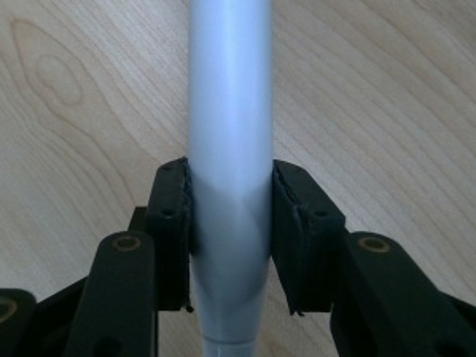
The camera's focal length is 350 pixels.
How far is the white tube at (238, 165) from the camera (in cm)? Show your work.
Real span: about 2.1 cm
Edge pixels: (190, 165), (271, 165)
Span in pixels = 271 - 190 = 81 px
Distance = focal length * real span / span in pixels = 350 * 2.1 / 81 = 9.1 cm
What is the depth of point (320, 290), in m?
0.07
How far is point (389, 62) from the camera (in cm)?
13.9
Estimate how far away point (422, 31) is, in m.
0.14
